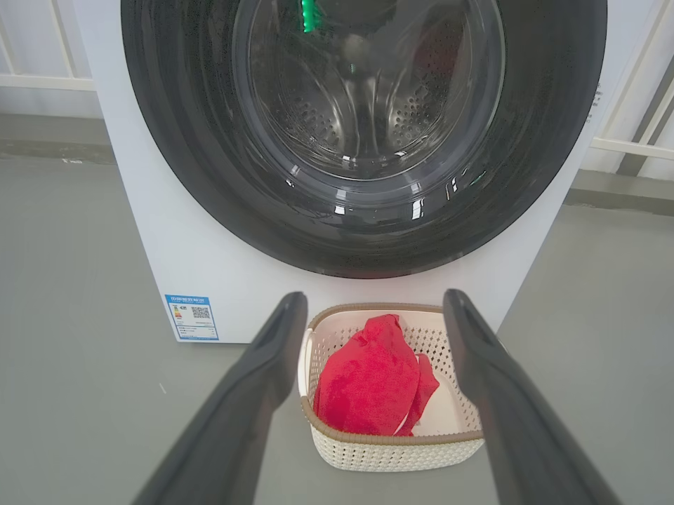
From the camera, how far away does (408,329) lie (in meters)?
0.602

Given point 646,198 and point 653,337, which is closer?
point 653,337

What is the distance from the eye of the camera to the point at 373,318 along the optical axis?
531 millimetres

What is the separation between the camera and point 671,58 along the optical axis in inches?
44.73

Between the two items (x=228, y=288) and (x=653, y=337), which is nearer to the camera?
(x=228, y=288)

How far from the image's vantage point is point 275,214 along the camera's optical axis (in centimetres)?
46.7

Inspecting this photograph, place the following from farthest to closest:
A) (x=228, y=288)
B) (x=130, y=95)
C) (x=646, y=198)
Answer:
1. (x=646, y=198)
2. (x=228, y=288)
3. (x=130, y=95)

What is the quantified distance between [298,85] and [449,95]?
0.618ft

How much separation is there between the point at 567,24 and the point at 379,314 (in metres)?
0.460

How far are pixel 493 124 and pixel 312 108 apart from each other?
9.12 inches

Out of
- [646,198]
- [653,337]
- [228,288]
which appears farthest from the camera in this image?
[646,198]

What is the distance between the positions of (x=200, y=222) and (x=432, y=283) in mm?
369

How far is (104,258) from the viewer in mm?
784

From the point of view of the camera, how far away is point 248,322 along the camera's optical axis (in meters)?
0.620

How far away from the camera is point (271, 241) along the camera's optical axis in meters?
0.478

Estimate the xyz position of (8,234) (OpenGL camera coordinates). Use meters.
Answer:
(-0.729, 0.040, -0.796)

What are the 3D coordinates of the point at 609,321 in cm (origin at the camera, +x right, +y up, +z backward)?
(75.7, -19.1, -84.0)

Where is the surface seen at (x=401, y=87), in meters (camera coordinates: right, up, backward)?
(0.083, 0.210, -0.429)

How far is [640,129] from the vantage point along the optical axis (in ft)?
4.291

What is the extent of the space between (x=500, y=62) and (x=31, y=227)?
1.009m

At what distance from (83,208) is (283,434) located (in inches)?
31.02

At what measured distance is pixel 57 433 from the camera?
0.496 m

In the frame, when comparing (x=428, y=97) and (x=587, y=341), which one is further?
(x=587, y=341)
